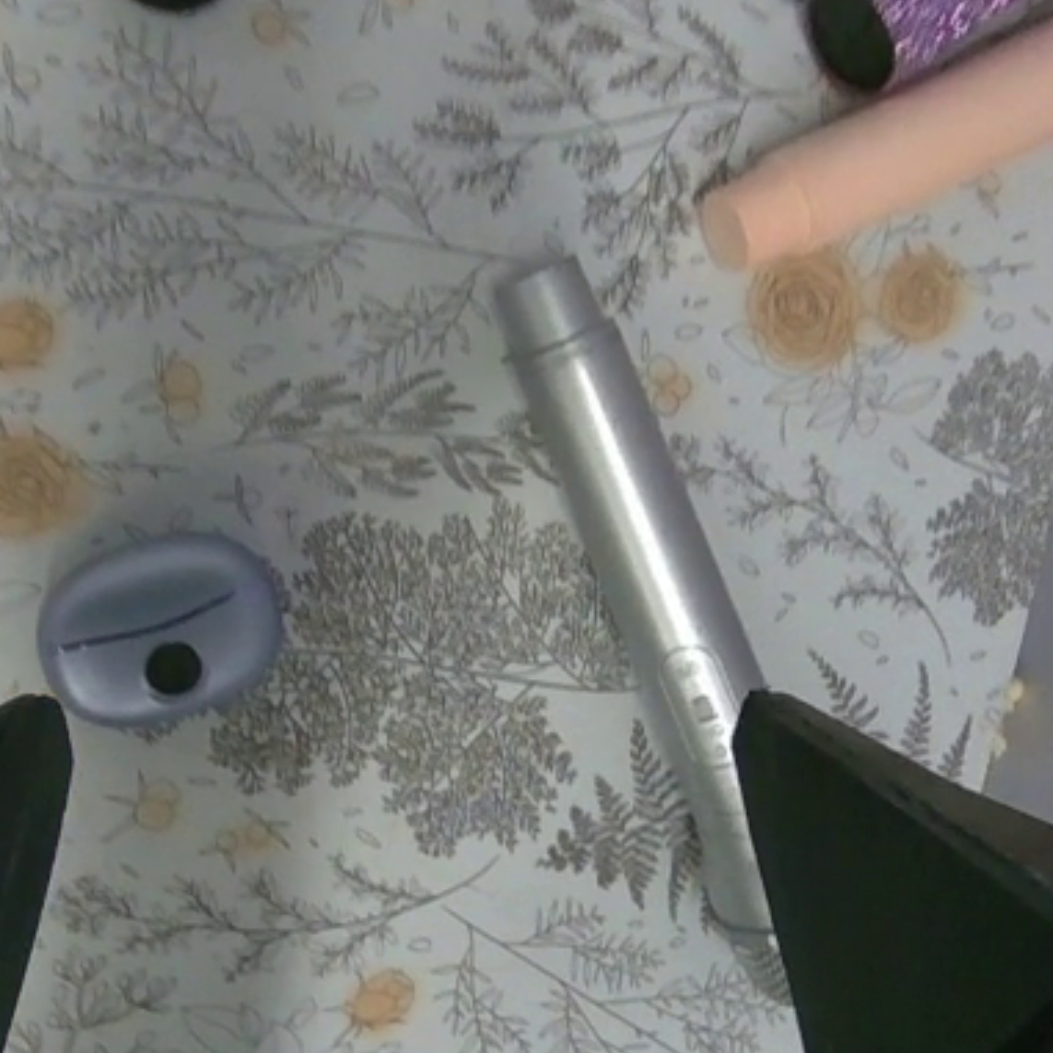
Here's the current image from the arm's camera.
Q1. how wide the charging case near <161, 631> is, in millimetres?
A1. Roughly 64 millimetres.

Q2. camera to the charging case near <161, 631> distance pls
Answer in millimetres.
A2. Roughly 305 millimetres.

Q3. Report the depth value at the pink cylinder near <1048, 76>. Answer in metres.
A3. Roughly 0.345 metres.

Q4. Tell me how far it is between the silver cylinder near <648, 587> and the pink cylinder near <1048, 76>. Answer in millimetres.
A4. Roughly 191 millimetres.

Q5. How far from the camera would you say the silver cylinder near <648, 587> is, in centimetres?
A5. Roughly 33.4 centimetres.

